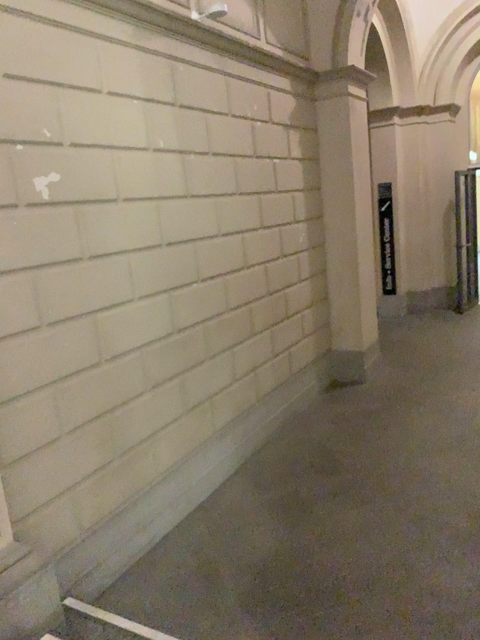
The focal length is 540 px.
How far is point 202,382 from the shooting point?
147 inches

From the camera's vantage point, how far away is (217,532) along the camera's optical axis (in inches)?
130

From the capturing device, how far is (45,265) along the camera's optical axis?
8.32ft

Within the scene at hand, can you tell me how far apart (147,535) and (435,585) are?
5.37 feet

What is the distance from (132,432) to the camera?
10.2 ft

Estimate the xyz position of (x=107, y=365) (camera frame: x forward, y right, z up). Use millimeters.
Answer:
(2908, -725, -255)

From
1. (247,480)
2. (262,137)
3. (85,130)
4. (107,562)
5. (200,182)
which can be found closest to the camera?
(85,130)

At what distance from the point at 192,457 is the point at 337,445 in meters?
1.28

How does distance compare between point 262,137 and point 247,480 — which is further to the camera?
point 262,137

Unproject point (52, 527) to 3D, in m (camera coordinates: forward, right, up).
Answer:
(2.61, -0.92, -1.02)

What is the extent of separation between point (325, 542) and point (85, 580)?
1.33m

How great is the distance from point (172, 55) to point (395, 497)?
124 inches

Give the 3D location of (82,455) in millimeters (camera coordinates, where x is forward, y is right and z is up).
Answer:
(2768, -819, -708)

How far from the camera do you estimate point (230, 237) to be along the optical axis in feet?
13.1

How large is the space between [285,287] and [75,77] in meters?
2.67

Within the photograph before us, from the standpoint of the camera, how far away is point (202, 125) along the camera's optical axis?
367cm

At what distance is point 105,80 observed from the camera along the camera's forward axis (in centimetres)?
284

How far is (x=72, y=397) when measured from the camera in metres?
2.69

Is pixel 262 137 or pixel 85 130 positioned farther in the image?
pixel 262 137

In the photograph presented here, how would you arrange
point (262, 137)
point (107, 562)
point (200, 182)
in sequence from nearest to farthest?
point (107, 562), point (200, 182), point (262, 137)

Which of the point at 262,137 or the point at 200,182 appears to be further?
the point at 262,137

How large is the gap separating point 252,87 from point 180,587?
11.8 ft

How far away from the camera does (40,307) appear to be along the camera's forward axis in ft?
8.26
